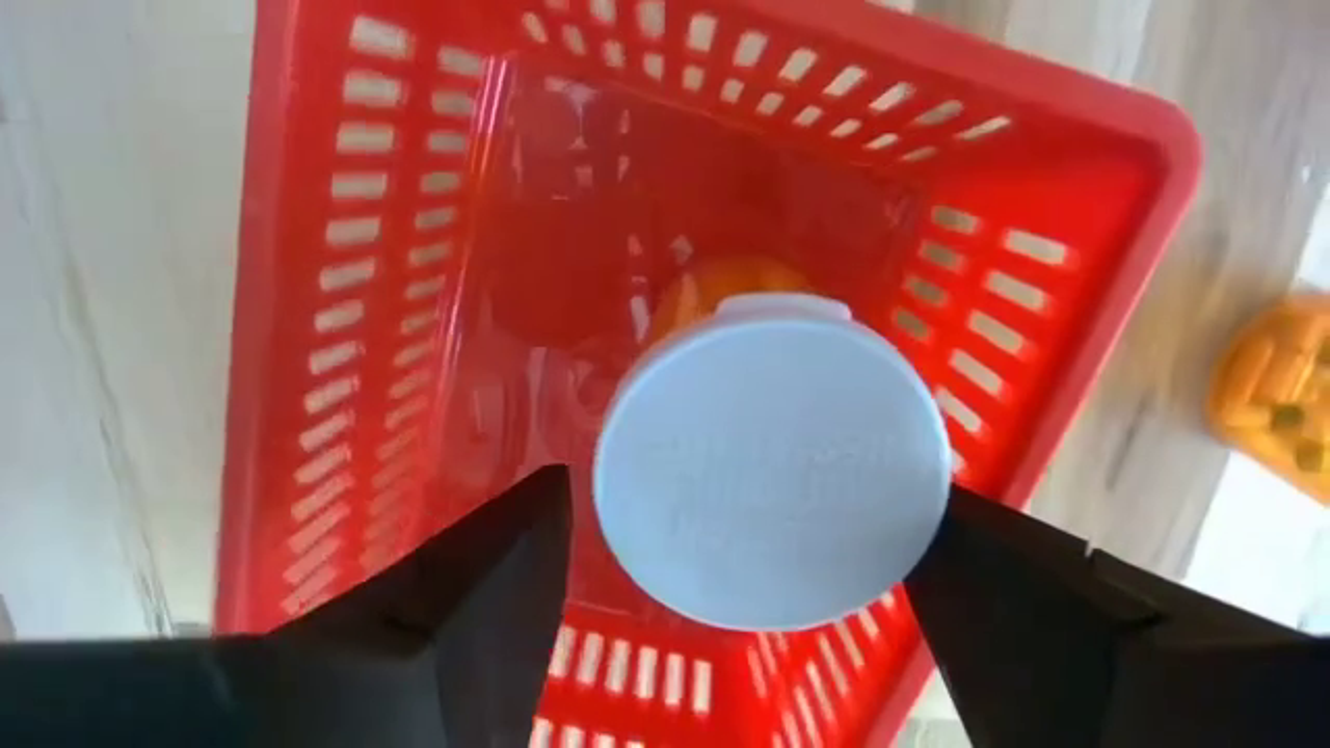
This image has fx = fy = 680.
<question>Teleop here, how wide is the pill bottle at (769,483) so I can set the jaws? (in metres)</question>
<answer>0.043 metres</answer>
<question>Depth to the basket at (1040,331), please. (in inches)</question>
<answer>Around 3.9 inches.</answer>
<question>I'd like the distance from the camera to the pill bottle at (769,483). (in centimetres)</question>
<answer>It's roughly 8.0 centimetres from the lens.</answer>
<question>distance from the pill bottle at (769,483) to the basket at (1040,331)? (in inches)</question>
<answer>~2.0 inches</answer>
